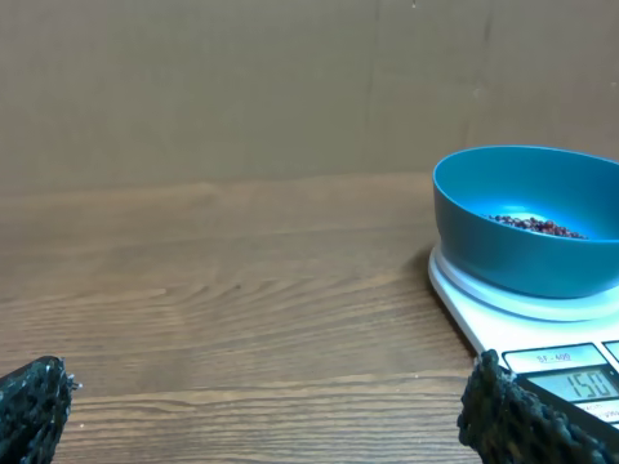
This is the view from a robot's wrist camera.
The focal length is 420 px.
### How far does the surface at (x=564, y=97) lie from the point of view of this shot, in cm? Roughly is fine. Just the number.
62

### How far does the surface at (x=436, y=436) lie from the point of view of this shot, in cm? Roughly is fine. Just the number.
27

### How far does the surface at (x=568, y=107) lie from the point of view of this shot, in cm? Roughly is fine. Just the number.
62

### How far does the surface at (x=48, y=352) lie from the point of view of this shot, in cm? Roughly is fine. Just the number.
32

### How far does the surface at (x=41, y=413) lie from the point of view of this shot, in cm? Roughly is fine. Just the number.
8

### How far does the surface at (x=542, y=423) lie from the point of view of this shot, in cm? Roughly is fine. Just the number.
7

